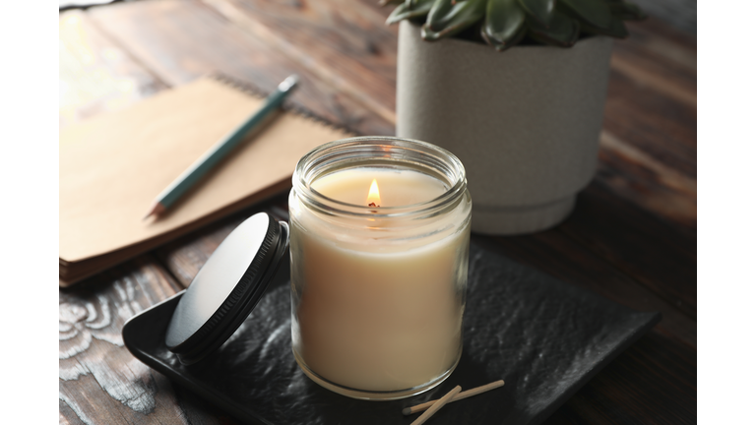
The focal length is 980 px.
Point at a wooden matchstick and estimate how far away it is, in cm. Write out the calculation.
Position in the image: (455, 397)
Edge pixels: (402, 412), (503, 382)
Apparent size = √((503 - 402)² + (412 - 382)²) = 105 px
Actual size ≈ 4.0 cm
Depth = focal length · actual size / apparent size = 980 · 4.0 / 105 = 37.3 cm
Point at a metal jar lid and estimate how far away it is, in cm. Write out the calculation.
Position in the image: (226, 287)
Edge pixels: (177, 356), (276, 222)
Apparent size = √((276 - 177)² + (356 - 222)²) = 167 px
Actual size ≈ 6.6 cm
Depth = focal length · actual size / apparent size = 980 · 6.6 / 167 = 38.7 cm
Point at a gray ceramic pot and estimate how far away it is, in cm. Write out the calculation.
Position in the image: (507, 120)
Edge pixels: (399, 49), (592, 177)
Apparent size = √((592 - 399)² + (177 - 49)²) = 232 px
Actual size ≈ 10.9 cm
Depth = focal length · actual size / apparent size = 980 · 10.9 / 232 = 46.0 cm
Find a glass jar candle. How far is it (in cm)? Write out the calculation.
Position in the image: (379, 265)
Edge pixels: (375, 398), (381, 137)
Apparent size = √((381 - 375)² + (398 - 137)²) = 261 px
Actual size ≈ 9.9 cm
Depth = focal length · actual size / apparent size = 980 · 9.9 / 261 = 37.2 cm
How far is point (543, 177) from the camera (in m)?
0.472
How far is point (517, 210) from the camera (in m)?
0.483
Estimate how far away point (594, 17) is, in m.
0.441
